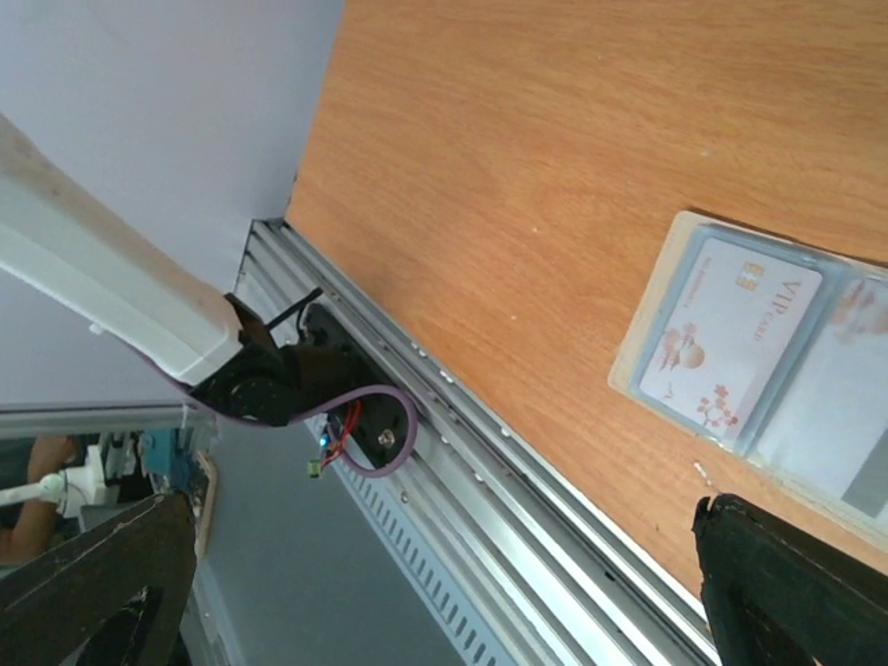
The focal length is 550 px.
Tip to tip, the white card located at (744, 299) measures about 0.085 m.
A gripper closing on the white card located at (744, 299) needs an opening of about 0.052 m.
